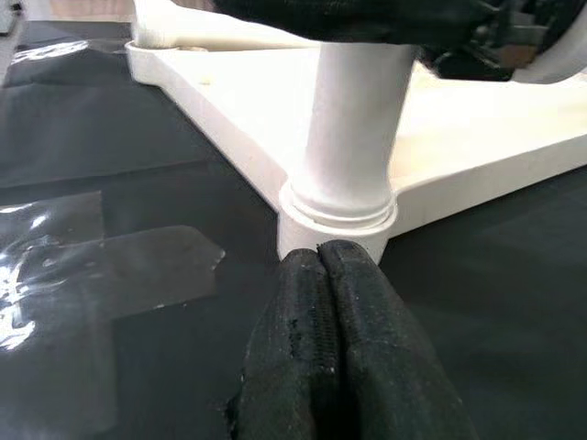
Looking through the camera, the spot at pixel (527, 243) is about 8 inches away.
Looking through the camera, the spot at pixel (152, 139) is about 10 inches away.
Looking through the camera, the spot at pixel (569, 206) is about 10 inches away.
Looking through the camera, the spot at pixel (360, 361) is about 2 inches away.
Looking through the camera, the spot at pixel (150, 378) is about 5 inches away.
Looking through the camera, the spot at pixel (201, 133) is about 11 inches away.
